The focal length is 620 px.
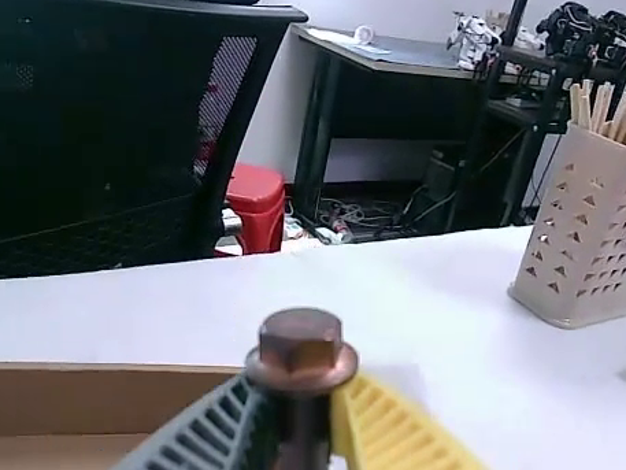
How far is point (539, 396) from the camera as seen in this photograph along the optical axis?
0.407 m

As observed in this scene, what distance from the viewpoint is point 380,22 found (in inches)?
87.42

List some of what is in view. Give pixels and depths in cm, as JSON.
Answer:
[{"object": "bolt", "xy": [300, 343], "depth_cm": 11.0}]

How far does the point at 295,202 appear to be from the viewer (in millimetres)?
2162

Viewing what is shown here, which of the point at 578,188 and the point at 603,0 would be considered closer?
the point at 578,188

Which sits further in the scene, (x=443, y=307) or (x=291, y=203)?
(x=291, y=203)

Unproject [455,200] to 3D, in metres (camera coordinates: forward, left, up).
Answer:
(1.923, -0.444, 0.107)

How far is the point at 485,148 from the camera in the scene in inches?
73.38

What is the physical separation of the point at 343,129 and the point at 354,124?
43 millimetres

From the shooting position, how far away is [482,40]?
1815 mm

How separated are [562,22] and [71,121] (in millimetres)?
1243

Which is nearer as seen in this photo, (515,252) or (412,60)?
(515,252)

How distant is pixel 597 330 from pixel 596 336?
1.1cm

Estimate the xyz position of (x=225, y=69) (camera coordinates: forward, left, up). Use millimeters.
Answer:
(688, 96, 182)

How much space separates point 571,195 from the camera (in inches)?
18.35

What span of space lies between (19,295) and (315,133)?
1691mm

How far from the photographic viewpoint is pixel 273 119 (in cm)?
215.5

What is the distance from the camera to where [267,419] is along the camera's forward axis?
0.364 feet
